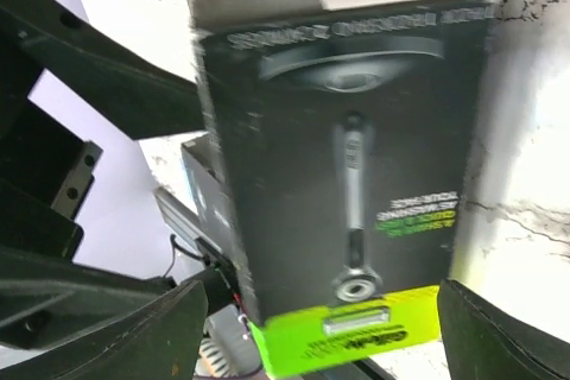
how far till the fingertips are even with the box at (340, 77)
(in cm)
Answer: 5.5 centimetres more.
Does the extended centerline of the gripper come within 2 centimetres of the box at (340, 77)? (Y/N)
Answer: N
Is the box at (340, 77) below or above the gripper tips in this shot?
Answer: In the shot, the box at (340, 77) is above the gripper tips.
